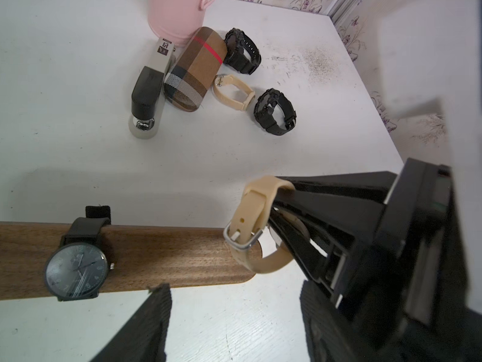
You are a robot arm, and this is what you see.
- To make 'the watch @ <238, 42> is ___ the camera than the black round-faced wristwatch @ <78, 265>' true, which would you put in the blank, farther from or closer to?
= farther from
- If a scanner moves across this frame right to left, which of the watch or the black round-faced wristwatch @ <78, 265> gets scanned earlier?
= the watch
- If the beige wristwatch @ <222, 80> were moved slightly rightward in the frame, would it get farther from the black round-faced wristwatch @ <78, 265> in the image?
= yes
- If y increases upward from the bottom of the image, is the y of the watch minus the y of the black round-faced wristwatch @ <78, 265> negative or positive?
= positive
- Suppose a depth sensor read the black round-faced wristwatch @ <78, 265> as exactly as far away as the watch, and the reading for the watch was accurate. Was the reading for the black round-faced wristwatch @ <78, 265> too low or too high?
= too high
